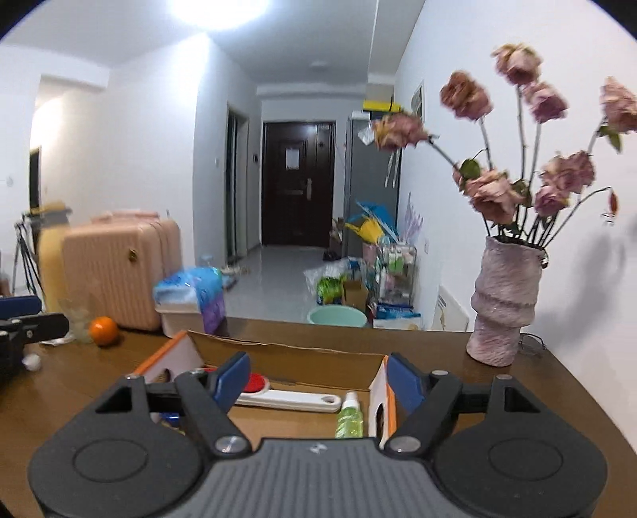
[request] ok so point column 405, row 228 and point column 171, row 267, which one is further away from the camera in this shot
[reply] Point column 405, row 228.
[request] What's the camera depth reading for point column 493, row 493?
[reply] Approximately 1.4 inches.
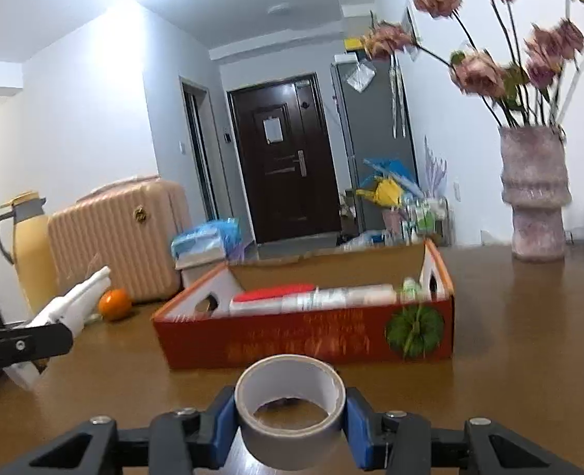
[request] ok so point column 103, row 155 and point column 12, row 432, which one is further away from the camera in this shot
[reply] Point column 103, row 155.
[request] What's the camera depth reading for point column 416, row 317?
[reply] Approximately 13.5 inches.
